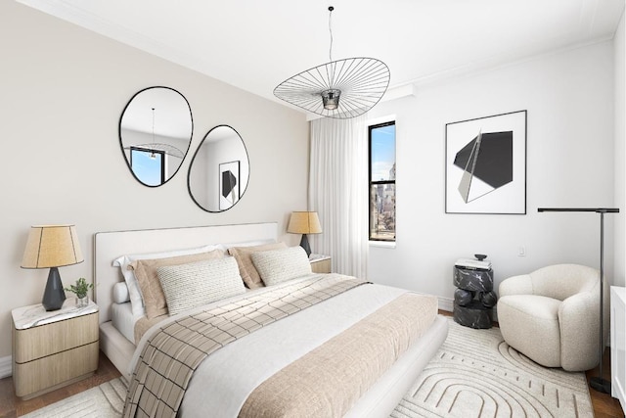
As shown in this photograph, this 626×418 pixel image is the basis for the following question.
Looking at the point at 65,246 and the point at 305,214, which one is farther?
the point at 305,214

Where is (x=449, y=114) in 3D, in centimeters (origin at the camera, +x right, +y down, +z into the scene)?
(161, -112, 363)

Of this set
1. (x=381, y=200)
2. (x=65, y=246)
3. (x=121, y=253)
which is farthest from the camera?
(x=381, y=200)

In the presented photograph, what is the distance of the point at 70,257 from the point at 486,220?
12.6 ft

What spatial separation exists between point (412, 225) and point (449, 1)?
2420 millimetres

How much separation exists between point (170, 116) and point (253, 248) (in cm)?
160

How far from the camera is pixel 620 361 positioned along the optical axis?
1.87 meters

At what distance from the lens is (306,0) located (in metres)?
2.27

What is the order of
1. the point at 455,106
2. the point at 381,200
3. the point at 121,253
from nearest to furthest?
the point at 121,253 < the point at 455,106 < the point at 381,200

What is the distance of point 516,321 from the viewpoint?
8.30 feet

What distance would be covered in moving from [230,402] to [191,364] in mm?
335

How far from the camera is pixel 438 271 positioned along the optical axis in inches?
147

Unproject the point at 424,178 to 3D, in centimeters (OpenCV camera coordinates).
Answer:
(139, -38, 382)

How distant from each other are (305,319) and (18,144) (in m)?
2.44

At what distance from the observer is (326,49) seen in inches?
117

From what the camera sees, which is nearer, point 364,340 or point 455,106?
point 364,340

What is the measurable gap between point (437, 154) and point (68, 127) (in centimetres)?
369

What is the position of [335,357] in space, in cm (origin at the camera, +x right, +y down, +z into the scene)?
(12, 77, 159)

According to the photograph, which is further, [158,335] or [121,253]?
[121,253]

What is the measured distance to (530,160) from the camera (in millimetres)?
3127

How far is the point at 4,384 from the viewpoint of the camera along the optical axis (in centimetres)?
216

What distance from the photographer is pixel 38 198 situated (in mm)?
2344

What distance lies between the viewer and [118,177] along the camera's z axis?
2.77 metres
